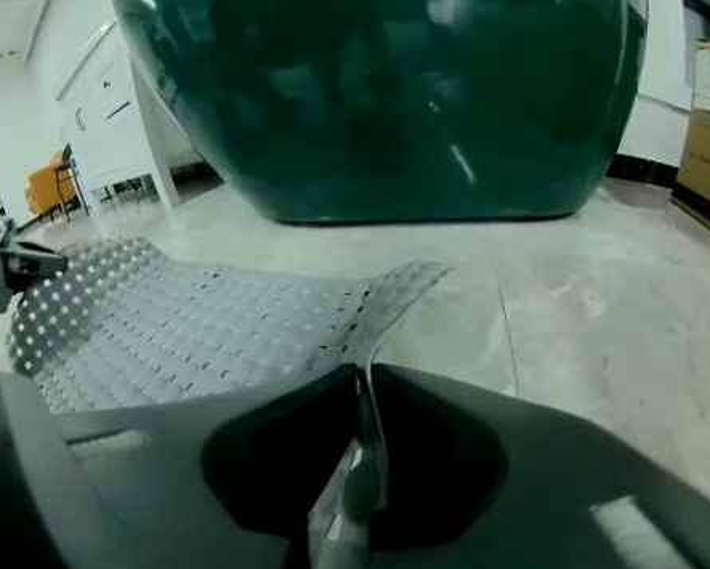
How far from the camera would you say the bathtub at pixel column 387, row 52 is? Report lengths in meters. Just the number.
0.202
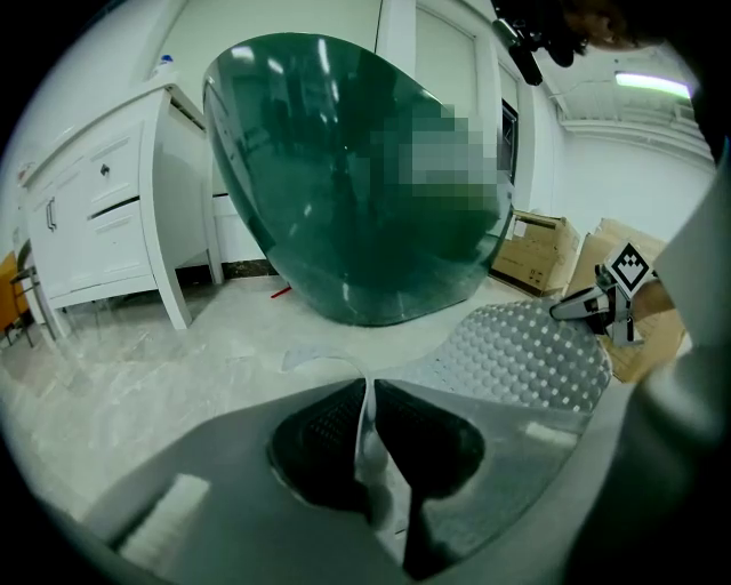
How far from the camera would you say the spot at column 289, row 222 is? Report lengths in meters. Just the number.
0.302
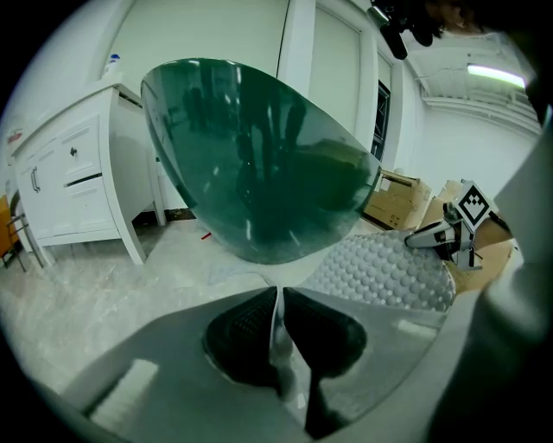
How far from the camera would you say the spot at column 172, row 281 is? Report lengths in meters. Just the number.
0.411
